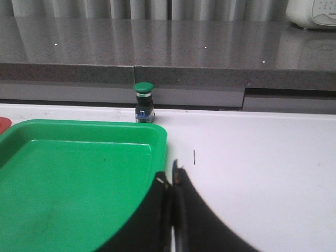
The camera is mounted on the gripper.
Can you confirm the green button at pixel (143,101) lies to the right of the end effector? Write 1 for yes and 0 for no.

0

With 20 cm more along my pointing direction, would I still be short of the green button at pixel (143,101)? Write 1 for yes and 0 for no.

1

